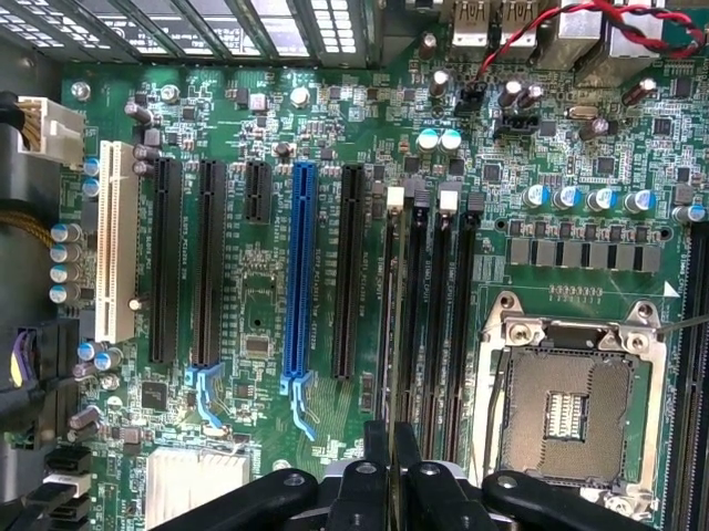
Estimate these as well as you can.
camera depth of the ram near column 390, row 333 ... 19.0 cm
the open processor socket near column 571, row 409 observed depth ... 18.5 cm
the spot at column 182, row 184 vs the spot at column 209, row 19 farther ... the spot at column 182, row 184
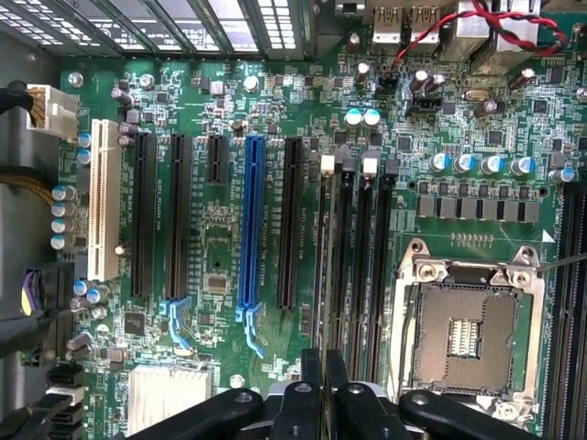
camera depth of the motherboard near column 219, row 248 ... 20.2 cm
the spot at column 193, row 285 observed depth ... 20.4 cm
